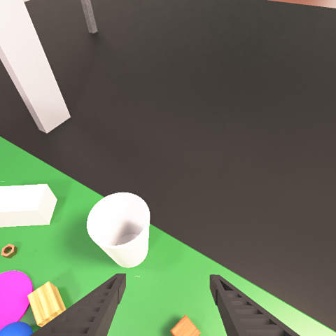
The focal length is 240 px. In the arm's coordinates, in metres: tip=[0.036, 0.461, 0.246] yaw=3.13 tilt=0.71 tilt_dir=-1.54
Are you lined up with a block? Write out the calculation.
Block: pixel (185, 328)
Where the gripper would land, going straight down: (173, 332)
Gap right in the image ~ 0.015 m
Gap up in the image ~ 0.003 m
Image right, in the arm's axes = (cos(yaw), sin(yaw)) = (cos(3.13), sin(3.13)) = (-1.000, 0.012)
Image up, in the arm's axes = (-sin(yaw), cos(yaw)) = (-0.012, -1.000)
Move = gap right * image right + gap up * image up = 0.015 * (-1.000, 0.012) + 0.003 * (-0.012, -1.000) = (-0.015, -0.003) m
Target = tip + move = (0.036, 0.461) + (-0.015, -0.003) = (0.021, 0.458) m
Length of the move = sqrt((-0.015)**2 + (-0.003)**2) = 0.015 m
Lined up (within 0.02 m)? 0.015 < 0.02, so yes
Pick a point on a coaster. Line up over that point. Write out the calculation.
Coaster: pixel (0, 302)
Where the gripper would land, going straight down: (173, 332)
Gap right in the image ~ -0.253 m
Gap up in the image ~ 0.037 m
Image right, in the arm's axes = (cos(yaw), sin(yaw)) = (cos(3.13), sin(3.13)) = (-1.000, 0.012)
Image up, in the arm's axes = (-sin(yaw), cos(yaw)) = (-0.012, -1.000)
Move = gap right * image right + gap up * image up = -0.253 * (-1.000, 0.012) + 0.037 * (-0.012, -1.000) = (0.253, -0.040) m
Target = tip + move = (0.036, 0.461) + (0.253, -0.040) = (0.289, 0.421) m
Length of the move = sqrt(0.253**2 + (-0.040)**2) = 0.256 m
Lined up to begin with (within 0.02 m)? 0.256 >= 0.02, so no
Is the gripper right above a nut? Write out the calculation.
Nut: pixel (7, 248)
Where the gripper would land, going straight down: (173, 332)
Gap right in the image ~ -0.279 m
Gap up in the image ~ 0.118 m
Image right, in the arm's axes = (cos(yaw), sin(yaw)) = (cos(3.13), sin(3.13)) = (-1.000, 0.012)
Image up, in the arm's axes = (-sin(yaw), cos(yaw)) = (-0.012, -1.000)
Move = gap right * image right + gap up * image up = -0.279 * (-1.000, 0.012) + 0.118 * (-0.012, -1.000) = (0.278, -0.121) m
Target = tip + move = (0.036, 0.461) + (0.278, -0.121) = (0.314, 0.340) m
Length of the move = sqrt(0.278**2 + (-0.121)**2) = 0.303 m
Lined up (within 0.02 m)? 0.303 >= 0.02, so no
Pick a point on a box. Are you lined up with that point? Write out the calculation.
Box: pixel (17, 206)
Where the gripper would land, going straight down: (173, 332)
Gap right in the image ~ -0.262 m
Gap up in the image ~ 0.173 m
Image right, in the arm's axes = (cos(yaw), sin(yaw)) = (cos(3.13), sin(3.13)) = (-1.000, 0.012)
Image up, in the arm's axes = (-sin(yaw), cos(yaw)) = (-0.012, -1.000)
Move = gap right * image right + gap up * image up = -0.262 * (-1.000, 0.012) + 0.173 * (-0.012, -1.000) = (0.260, -0.176) m
Target = tip + move = (0.036, 0.461) + (0.260, -0.176) = (0.296, 0.285) m
Length of the move = sqrt(0.260**2 + (-0.176)**2) = 0.314 m
Lined up (within 0.02 m)? 0.314 >= 0.02, so no
